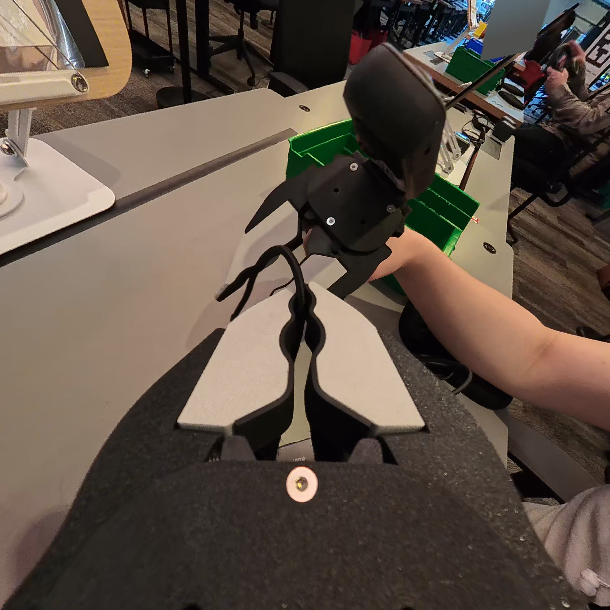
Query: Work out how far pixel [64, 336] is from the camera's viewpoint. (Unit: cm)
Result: 24.0
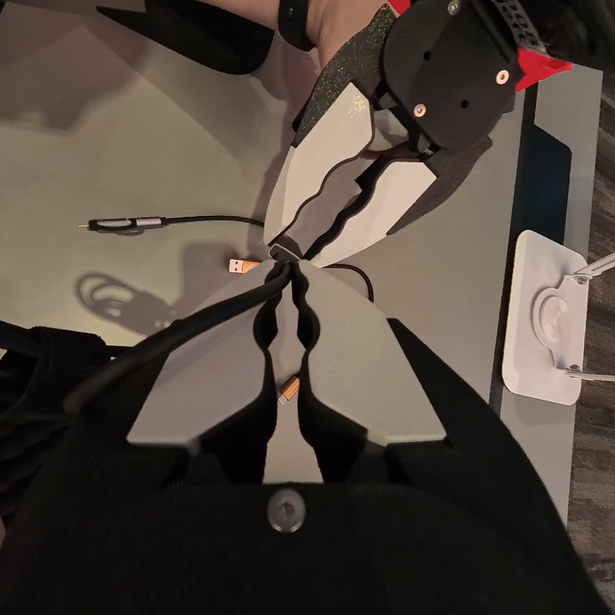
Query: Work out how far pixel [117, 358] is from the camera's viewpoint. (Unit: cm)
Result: 8.0
